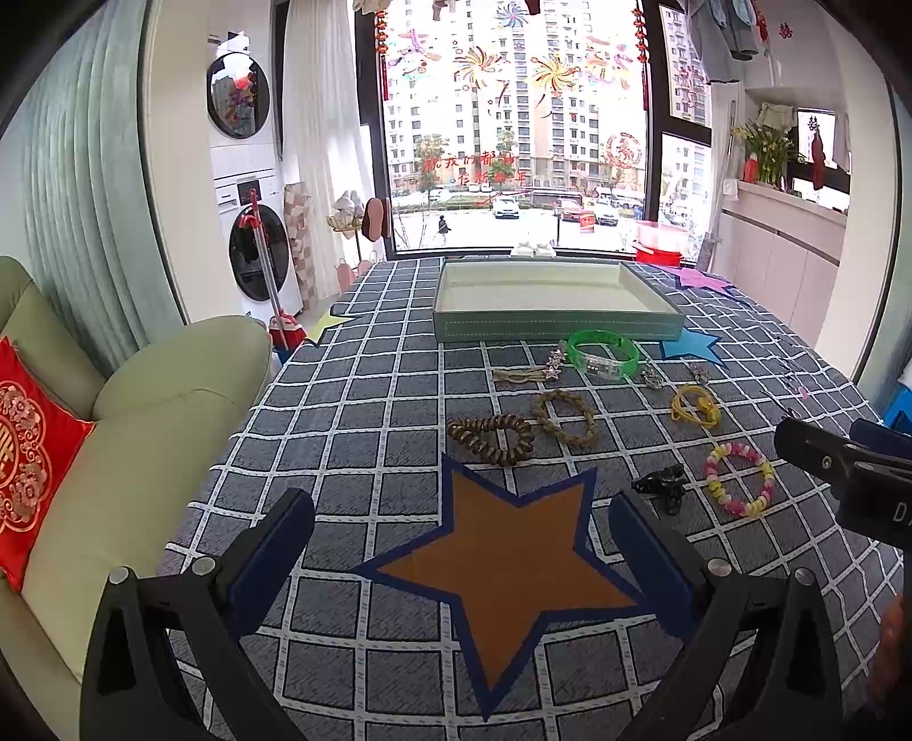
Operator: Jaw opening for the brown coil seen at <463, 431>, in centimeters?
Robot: Looks like 5 centimetres.
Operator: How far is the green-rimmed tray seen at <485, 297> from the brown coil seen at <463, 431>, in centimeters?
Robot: Around 28 centimetres.
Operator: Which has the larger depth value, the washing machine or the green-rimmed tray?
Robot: I think the washing machine.
